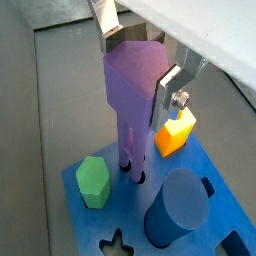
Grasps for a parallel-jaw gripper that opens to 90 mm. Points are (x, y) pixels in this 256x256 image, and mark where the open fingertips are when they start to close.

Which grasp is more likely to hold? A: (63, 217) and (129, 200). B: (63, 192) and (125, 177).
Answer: B

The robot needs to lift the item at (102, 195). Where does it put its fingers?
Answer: [[73, 197], [115, 175]]

